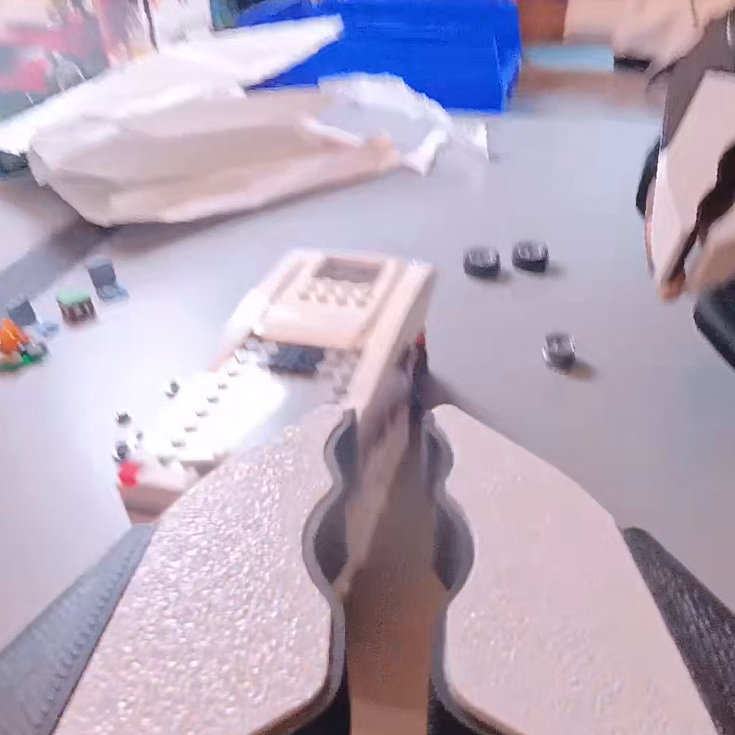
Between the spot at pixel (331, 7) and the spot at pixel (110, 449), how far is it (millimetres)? They're about 789 millimetres apart.
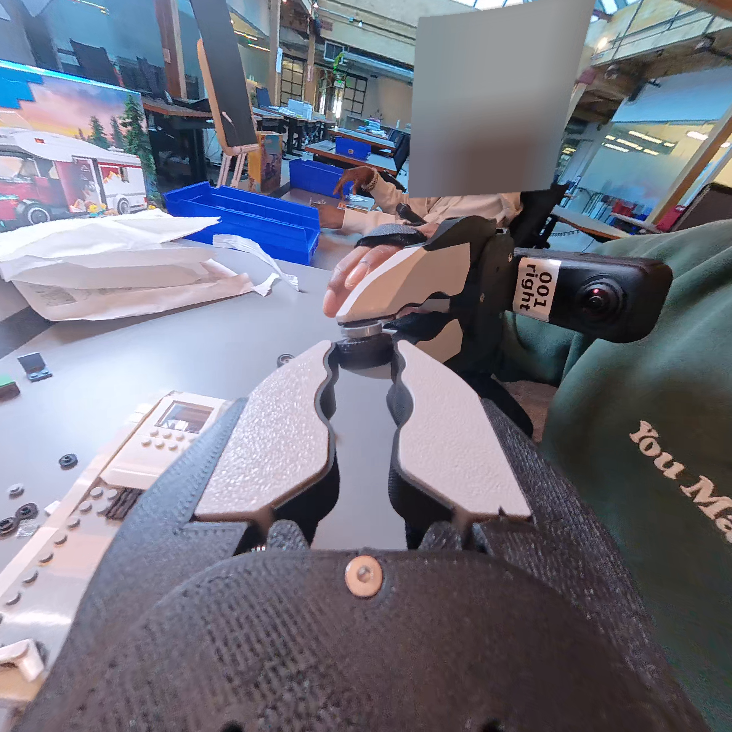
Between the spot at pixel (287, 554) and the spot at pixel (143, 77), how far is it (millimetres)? They're about 4978 millimetres apart.
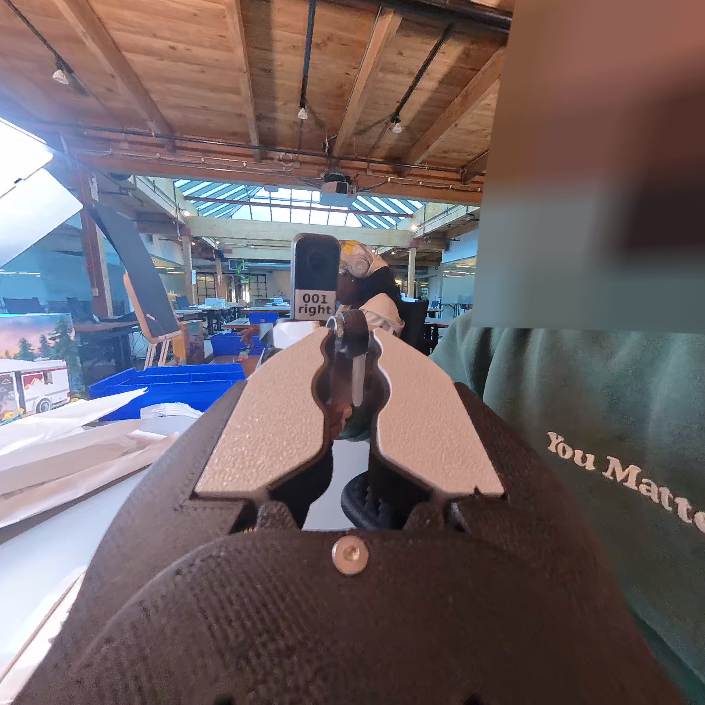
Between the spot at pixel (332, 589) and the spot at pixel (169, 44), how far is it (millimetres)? They're about 4652 millimetres apart.
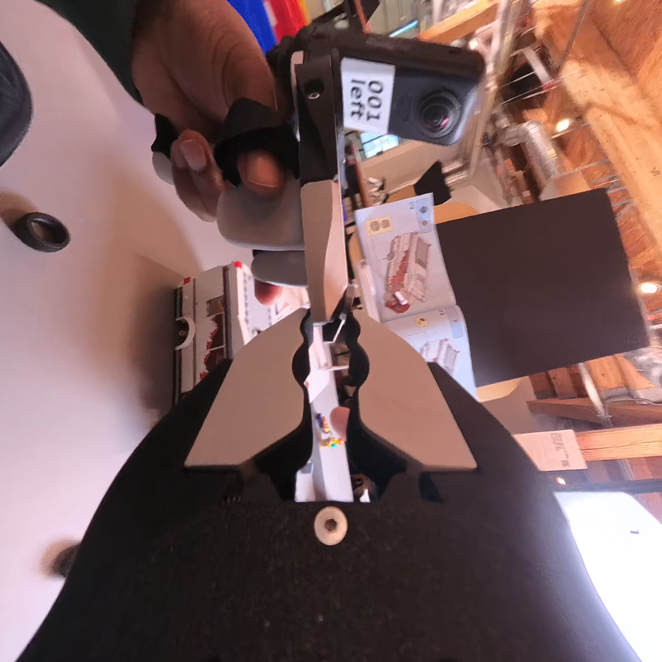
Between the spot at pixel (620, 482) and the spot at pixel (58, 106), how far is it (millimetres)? They're about 1906 millimetres apart.
